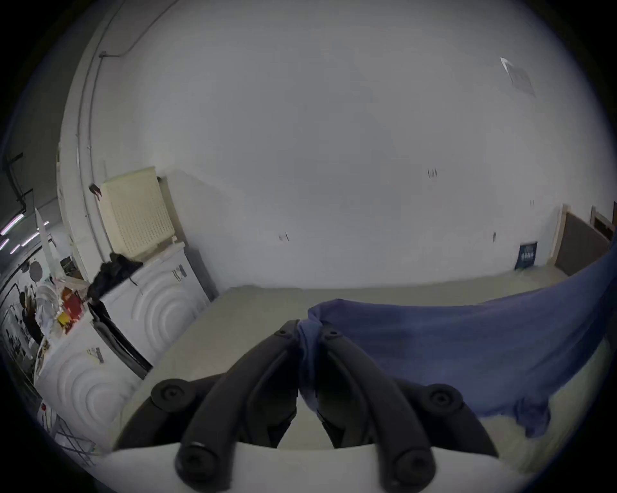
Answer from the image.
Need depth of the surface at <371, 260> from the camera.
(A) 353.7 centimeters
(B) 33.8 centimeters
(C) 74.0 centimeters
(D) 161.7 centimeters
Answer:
(C) 74.0 centimeters
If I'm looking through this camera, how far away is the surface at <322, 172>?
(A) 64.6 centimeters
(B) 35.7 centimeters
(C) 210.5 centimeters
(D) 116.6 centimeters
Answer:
(A) 64.6 centimeters
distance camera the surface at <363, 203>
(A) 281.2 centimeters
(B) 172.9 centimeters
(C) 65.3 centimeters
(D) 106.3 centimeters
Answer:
(C) 65.3 centimeters
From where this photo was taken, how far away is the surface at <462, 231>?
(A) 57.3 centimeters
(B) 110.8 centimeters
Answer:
(A) 57.3 centimeters
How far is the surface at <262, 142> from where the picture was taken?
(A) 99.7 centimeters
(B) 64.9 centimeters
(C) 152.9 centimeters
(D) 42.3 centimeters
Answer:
(B) 64.9 centimeters
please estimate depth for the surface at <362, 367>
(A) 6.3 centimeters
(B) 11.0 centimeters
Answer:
(A) 6.3 centimeters
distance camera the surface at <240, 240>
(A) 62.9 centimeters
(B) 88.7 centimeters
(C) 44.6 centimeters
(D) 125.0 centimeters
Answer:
(B) 88.7 centimeters
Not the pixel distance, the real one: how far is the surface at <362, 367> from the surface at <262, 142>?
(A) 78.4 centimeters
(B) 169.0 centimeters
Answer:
(A) 78.4 centimeters
